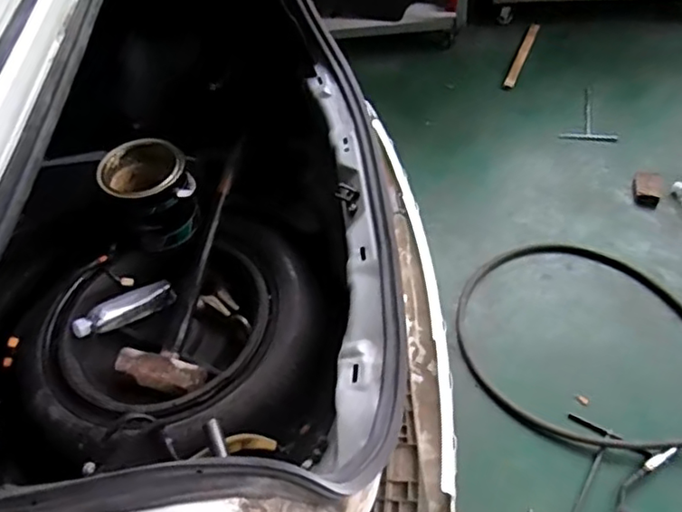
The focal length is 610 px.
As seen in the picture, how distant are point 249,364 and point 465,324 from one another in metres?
0.800

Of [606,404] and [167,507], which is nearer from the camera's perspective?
[167,507]

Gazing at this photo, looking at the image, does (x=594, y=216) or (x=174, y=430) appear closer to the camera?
(x=174, y=430)

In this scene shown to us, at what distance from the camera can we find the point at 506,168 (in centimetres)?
210.7

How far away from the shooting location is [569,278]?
176.5 centimetres

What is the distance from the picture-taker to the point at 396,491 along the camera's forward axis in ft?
3.523

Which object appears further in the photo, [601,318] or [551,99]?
[551,99]

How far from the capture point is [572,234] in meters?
1.885

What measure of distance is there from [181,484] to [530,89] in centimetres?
229.7

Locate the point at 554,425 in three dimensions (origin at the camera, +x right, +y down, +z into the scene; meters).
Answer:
(0.501, 0.399, 1.439)

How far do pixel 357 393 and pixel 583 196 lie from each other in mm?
1482

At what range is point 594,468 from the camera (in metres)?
1.355

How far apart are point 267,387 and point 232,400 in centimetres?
6.2

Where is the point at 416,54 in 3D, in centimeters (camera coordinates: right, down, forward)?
(31.5, -84.0, 255.4)

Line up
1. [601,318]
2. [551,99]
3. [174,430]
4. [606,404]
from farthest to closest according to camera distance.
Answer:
[551,99] > [601,318] > [606,404] > [174,430]

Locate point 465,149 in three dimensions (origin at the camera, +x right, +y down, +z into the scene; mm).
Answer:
(446, -381, 2197)

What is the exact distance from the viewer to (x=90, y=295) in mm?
1184

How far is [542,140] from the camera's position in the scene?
220.8cm

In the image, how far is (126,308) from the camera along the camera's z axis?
3.979 feet

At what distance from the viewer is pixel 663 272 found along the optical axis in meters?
1.730

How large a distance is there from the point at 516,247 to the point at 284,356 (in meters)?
1.059

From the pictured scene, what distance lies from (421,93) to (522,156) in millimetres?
514

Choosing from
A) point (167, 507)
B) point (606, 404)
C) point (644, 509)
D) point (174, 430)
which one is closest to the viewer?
point (167, 507)
